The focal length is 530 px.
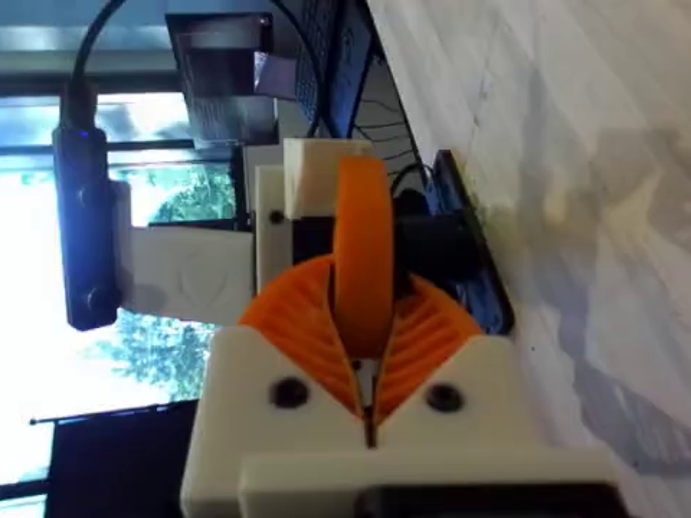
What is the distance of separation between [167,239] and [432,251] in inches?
8.97

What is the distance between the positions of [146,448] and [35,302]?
1478mm

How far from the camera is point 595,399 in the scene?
1.044 feet

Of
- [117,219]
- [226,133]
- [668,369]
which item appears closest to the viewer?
[668,369]

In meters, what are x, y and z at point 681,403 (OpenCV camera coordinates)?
(0.162, 0.070, 0.250)

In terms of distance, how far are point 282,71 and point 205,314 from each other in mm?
1675

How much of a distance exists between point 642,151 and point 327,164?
0.160 m

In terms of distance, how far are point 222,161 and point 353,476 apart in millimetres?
3731

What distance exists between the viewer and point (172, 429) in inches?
76.85

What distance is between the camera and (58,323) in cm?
286.8

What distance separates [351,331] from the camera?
17.2cm

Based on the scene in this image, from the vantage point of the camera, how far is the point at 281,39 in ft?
6.018

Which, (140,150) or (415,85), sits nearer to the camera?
(415,85)

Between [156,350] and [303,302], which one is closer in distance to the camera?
[303,302]

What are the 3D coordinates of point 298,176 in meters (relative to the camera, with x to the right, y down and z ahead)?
(-0.021, -0.037, 0.236)

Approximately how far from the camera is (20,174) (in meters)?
3.362

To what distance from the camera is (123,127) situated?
3.478 metres

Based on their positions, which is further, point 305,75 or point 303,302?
point 305,75

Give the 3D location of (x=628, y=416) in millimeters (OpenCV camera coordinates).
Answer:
(157, 88, 289)

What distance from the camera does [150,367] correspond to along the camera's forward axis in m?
2.790

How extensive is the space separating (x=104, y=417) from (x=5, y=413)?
1.027 meters

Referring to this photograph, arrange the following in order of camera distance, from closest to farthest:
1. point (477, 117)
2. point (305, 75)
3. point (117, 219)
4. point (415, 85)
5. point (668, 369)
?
point (668, 369) → point (117, 219) → point (477, 117) → point (415, 85) → point (305, 75)

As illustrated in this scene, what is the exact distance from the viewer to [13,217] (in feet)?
10.445
